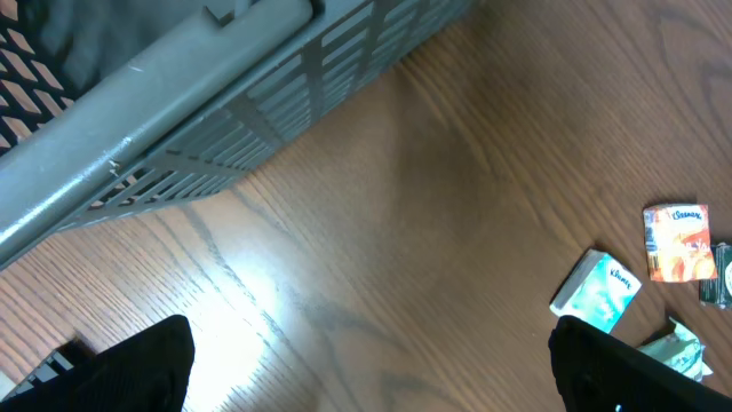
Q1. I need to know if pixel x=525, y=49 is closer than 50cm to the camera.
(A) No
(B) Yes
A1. B

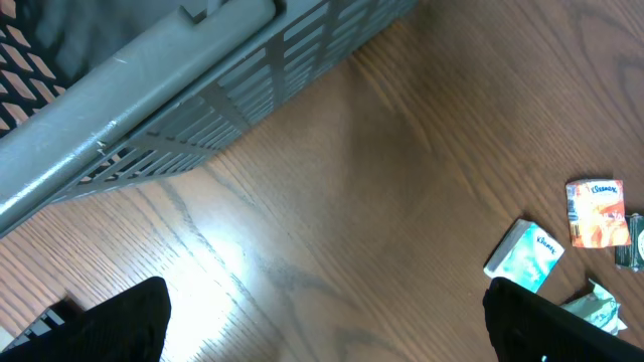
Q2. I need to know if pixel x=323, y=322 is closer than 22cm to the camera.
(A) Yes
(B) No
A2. B

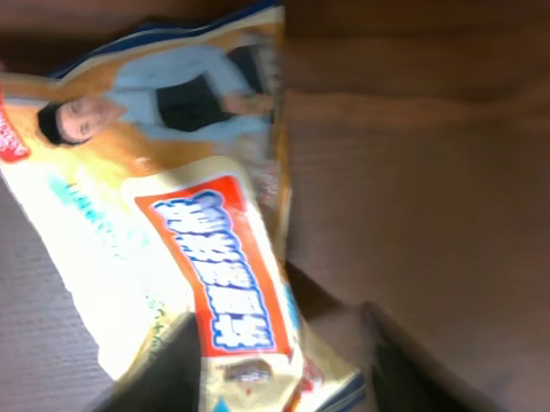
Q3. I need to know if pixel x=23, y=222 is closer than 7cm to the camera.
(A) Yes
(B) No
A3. B

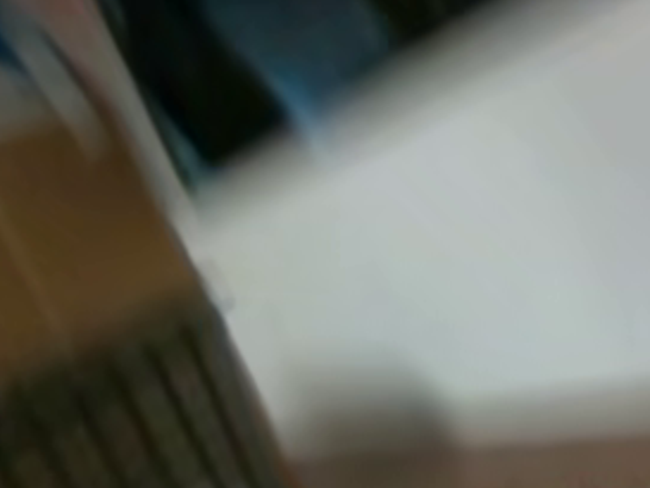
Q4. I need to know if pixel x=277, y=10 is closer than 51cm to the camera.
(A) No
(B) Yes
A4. A

